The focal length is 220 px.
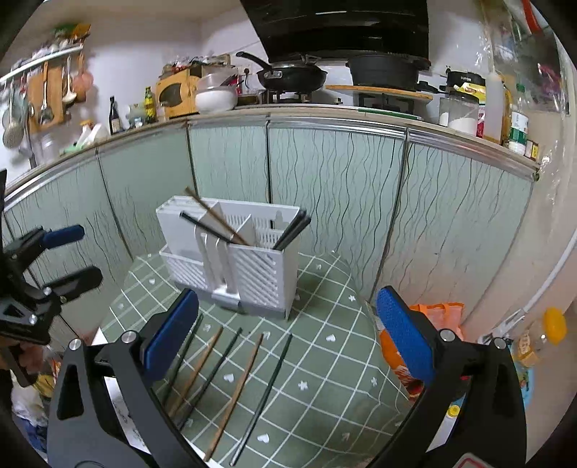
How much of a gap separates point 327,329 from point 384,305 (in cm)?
28.1

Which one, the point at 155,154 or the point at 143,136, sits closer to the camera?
the point at 143,136

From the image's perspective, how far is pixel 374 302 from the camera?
2.632 feet

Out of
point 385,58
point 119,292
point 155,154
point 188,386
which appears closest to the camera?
point 188,386

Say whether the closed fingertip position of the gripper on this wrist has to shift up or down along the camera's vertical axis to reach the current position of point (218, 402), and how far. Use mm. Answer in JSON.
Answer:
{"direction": "down", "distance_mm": 210}

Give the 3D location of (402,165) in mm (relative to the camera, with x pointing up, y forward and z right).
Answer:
(177, 529, 316)

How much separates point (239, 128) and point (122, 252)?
0.708 m

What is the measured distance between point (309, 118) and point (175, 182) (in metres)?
0.679

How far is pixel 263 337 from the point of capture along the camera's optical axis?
338 mm

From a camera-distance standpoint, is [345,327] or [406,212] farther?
[406,212]

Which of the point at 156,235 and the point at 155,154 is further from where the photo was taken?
the point at 156,235

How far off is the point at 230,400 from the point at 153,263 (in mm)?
388

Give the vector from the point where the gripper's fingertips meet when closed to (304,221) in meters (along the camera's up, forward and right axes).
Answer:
(0.045, 0.081, 0.016)

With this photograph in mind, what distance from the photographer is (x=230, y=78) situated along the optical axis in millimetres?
714

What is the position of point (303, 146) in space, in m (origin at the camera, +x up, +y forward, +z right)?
(0.266, 0.670, 0.054)

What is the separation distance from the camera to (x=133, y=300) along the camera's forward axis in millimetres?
384

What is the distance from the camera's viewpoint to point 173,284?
434 millimetres

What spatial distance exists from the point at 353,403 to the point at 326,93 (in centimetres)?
128.6

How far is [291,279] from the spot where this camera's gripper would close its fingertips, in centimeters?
22.7

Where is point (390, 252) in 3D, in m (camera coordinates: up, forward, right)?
(-0.072, 0.668, 0.338)

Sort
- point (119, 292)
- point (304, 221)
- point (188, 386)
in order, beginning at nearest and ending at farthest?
point (304, 221) < point (188, 386) < point (119, 292)

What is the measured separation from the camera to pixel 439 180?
48.6 cm

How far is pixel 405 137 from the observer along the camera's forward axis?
0.494m

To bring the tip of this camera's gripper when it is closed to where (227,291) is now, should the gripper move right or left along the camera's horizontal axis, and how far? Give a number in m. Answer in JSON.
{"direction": "left", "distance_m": 0.102}

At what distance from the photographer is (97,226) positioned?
2.039 ft

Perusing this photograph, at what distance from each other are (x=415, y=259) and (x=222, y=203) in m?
0.603

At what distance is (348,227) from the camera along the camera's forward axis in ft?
2.378
